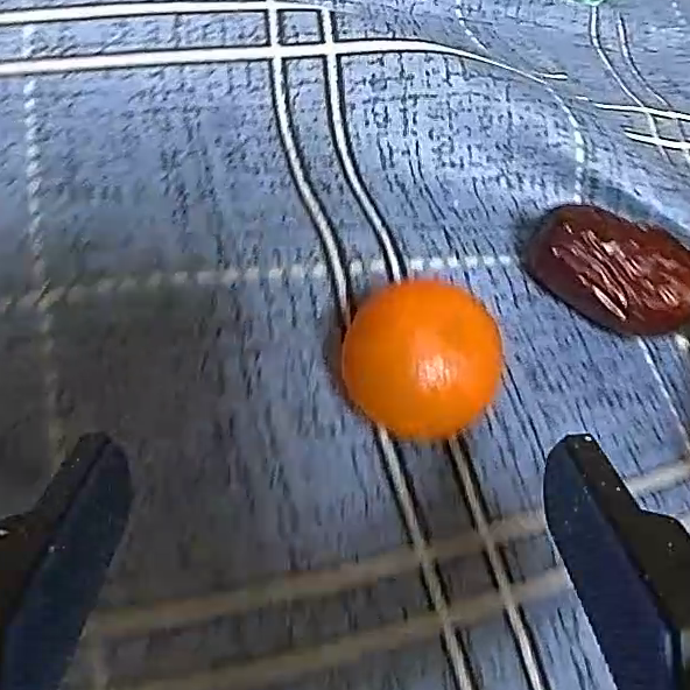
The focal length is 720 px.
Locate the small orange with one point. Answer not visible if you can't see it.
(423, 359)
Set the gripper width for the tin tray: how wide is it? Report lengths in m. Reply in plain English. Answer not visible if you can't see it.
not visible
